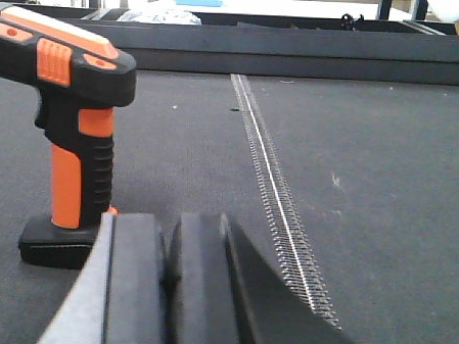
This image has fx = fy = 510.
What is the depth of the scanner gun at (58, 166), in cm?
36.7
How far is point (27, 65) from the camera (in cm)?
31.5
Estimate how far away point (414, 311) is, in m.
0.345
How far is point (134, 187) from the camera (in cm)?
50.0
